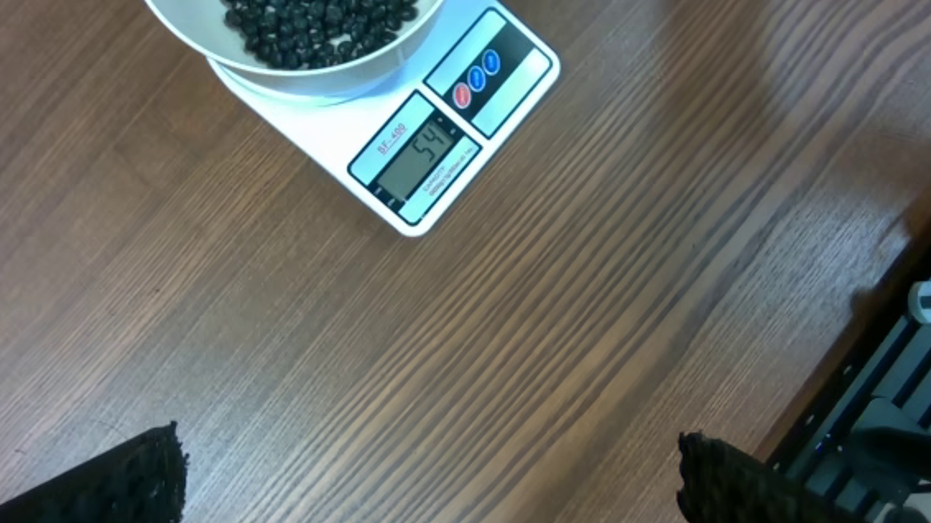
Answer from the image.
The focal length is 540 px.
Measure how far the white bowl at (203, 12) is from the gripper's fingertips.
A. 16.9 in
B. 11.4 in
B

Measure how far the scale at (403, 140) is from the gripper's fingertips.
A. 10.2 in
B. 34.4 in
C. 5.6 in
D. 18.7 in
A

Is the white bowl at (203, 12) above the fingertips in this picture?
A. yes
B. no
A

